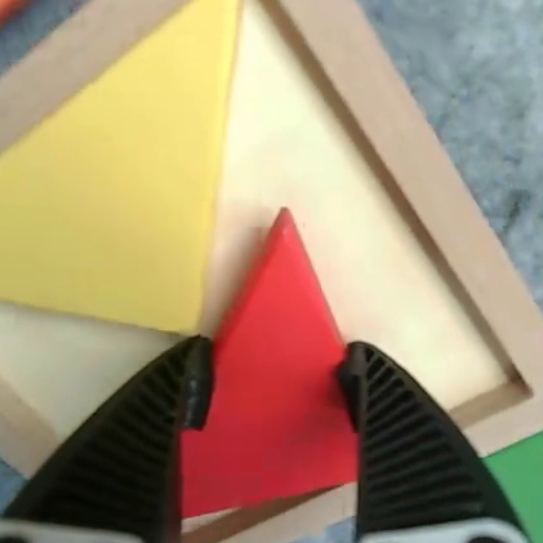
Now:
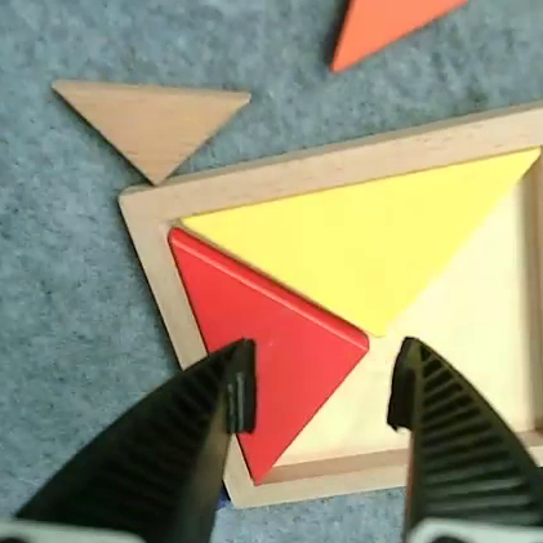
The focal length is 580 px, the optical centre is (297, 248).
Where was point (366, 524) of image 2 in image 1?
out of view
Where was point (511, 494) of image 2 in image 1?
on the gripper
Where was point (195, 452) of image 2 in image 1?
on the gripper
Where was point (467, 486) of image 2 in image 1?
on the gripper
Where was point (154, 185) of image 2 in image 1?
out of view
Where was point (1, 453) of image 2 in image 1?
out of view
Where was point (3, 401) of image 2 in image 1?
out of view
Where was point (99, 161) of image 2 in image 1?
out of view
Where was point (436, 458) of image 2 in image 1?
on the gripper
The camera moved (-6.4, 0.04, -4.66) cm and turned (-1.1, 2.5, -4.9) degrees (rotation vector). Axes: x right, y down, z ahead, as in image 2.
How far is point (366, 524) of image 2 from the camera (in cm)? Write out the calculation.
Same point in image 1: out of view, so can't triangulate
Estimated depth ≈ 21.9 cm
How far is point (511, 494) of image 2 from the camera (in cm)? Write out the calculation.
Same point in image 1: it moves with the camera, so can't triangulate
Estimated depth ≈ 8.1 cm
